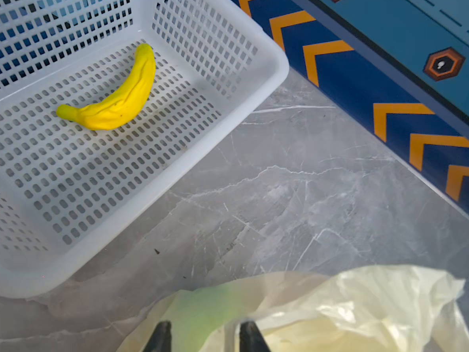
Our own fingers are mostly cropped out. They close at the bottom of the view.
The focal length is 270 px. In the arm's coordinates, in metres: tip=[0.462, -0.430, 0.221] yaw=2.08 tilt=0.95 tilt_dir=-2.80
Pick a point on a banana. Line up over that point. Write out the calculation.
Banana: pixel (103, 116)
Where the gripper would land: (159, 331)
Error right in the picture ≈ -0.082 m
Error up in the picture ≈ 0.207 m
Picture right, in the arm's axes = (cos(yaw), sin(yaw)) = (cos(2.08), sin(2.08)) = (-0.487, 0.873)
Picture up, in the arm's axes = (-sin(yaw), cos(yaw)) = (-0.873, -0.487)
Move = error right × picture right + error up × picture up = -0.082 × (-0.487, 0.873) + 0.207 × (-0.873, -0.487) = (-0.141, -0.172) m
New position = tip + move = (0.462, -0.430) + (-0.141, -0.172) = (0.321, -0.602) m
Distance to move = √((-0.141)² + (-0.172)²) = 0.222 m
Lined up already (within 0.02 m)? 0.222 ≥ 0.02, so no
